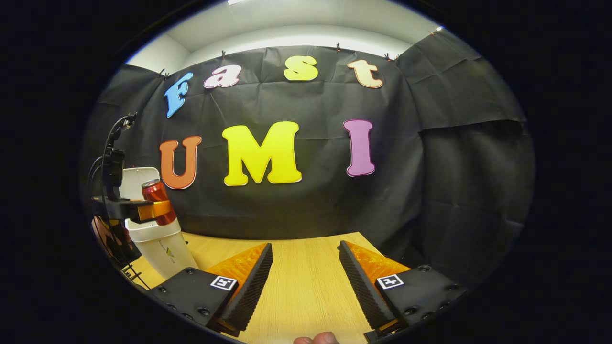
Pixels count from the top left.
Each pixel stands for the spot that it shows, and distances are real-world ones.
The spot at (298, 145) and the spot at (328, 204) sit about 13.8 inches from each other.
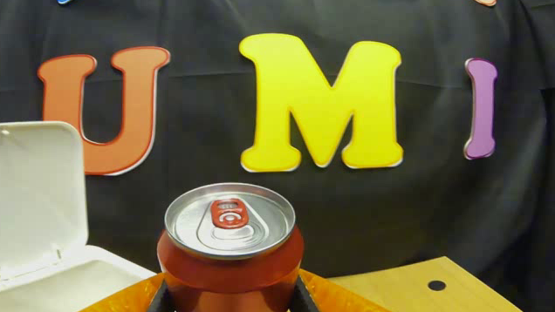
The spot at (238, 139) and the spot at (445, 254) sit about 27.3 inches from each other.
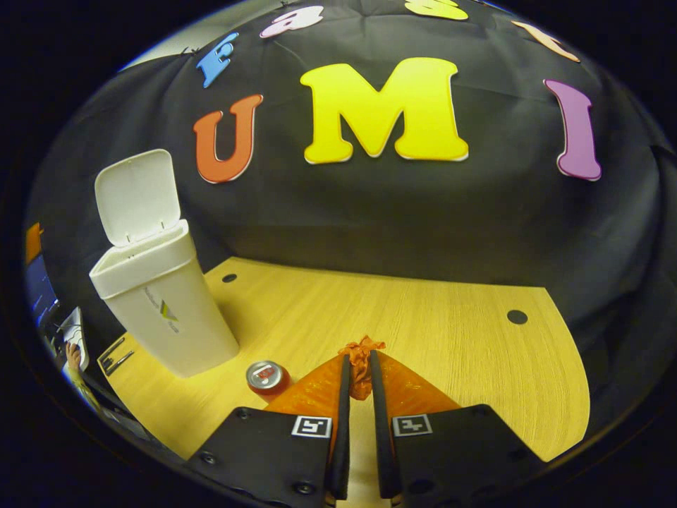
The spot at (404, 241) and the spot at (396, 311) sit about 7.6 inches from each other.
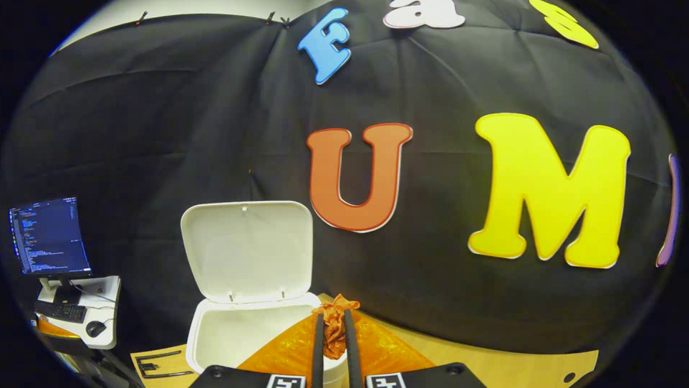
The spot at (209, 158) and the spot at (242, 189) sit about 7.9 inches from each other.
